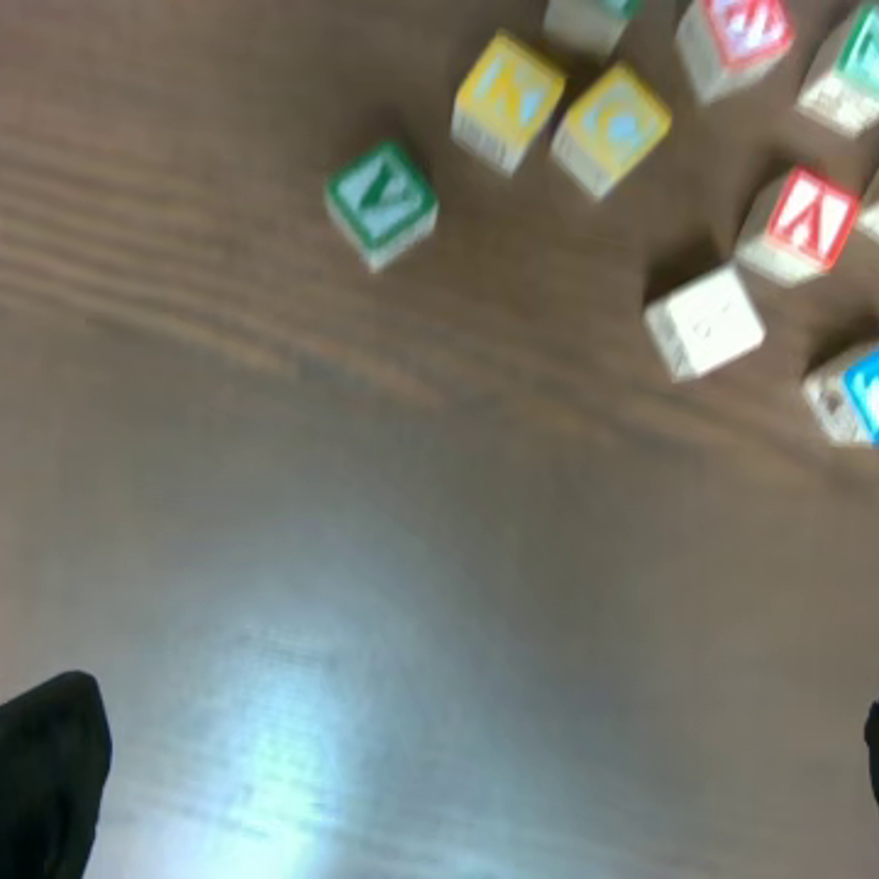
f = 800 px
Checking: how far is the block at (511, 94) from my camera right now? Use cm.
Approximately 28 cm.

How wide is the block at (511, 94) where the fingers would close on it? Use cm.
Approximately 3 cm.

